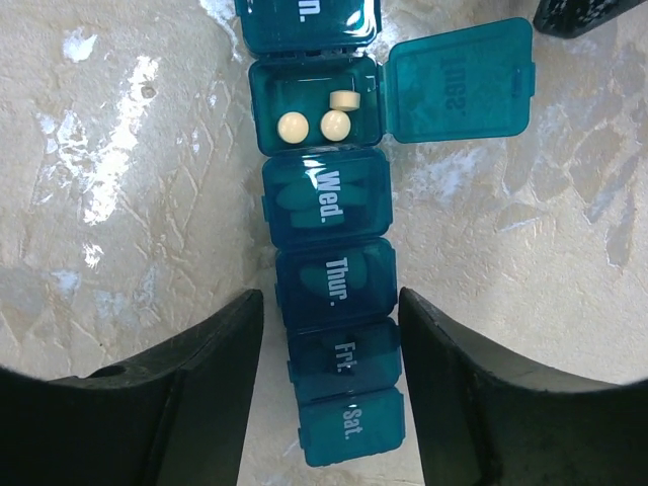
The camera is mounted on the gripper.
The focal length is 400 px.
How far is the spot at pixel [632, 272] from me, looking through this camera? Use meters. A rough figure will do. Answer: It's 0.18 m away.
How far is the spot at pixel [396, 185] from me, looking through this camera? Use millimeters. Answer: Around 150 mm.
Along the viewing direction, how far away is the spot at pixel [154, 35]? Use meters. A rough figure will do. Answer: The camera is 0.12 m from the spot at pixel [154, 35].
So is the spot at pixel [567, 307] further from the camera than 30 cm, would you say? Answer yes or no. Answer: No.
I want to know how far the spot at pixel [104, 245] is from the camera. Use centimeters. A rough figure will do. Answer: 14 cm or so.
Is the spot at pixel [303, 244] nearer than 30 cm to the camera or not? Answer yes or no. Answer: Yes.
